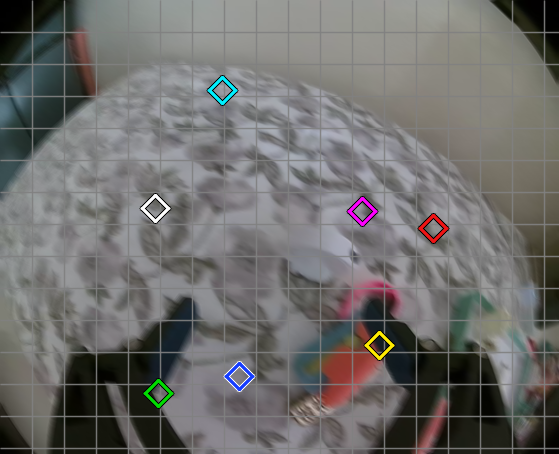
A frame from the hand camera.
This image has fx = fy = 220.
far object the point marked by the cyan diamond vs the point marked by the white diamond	The point marked by the cyan diamond.
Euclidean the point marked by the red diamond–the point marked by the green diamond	36.1 centimetres.
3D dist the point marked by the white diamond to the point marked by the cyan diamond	28.7 centimetres.
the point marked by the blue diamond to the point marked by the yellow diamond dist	12.0 centimetres.
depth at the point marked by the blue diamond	14.9 centimetres.
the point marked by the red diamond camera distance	23.4 centimetres.
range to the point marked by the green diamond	13.0 centimetres.
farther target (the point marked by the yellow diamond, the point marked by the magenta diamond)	The point marked by the magenta diamond.
